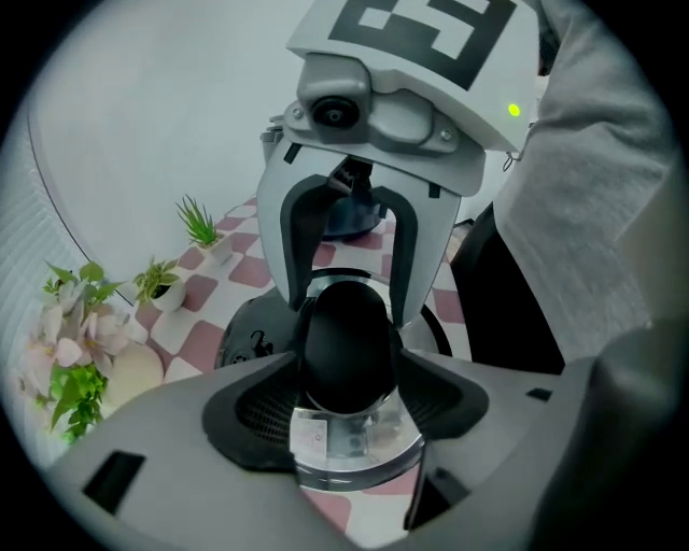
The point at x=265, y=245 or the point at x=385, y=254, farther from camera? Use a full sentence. Of the pair the point at x=265, y=245 and the point at x=385, y=254, the one farther out is the point at x=385, y=254.
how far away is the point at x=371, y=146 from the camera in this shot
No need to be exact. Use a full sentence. Along the camera's viewing axis, the point at x=371, y=146 is 6 cm out.
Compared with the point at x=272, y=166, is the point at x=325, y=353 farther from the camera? Yes.
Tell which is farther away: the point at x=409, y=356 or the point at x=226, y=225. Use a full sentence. Measured from the camera, the farther of the point at x=409, y=356 and the point at x=226, y=225 is the point at x=226, y=225.
